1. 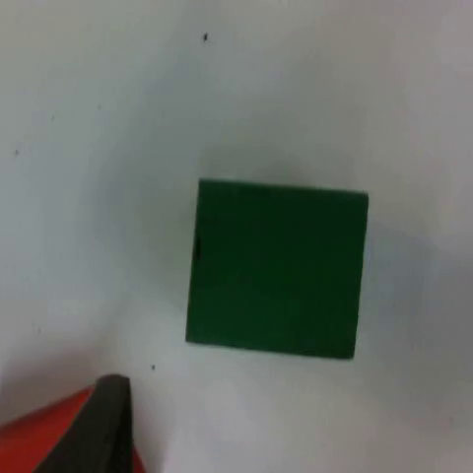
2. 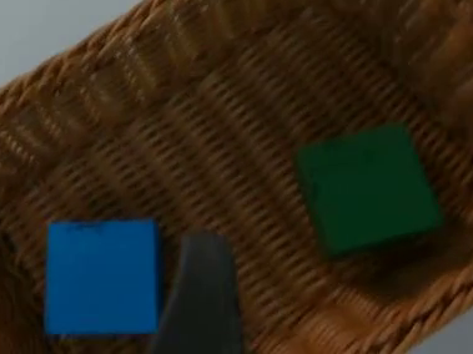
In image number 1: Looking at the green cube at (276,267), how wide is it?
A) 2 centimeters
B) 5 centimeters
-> B
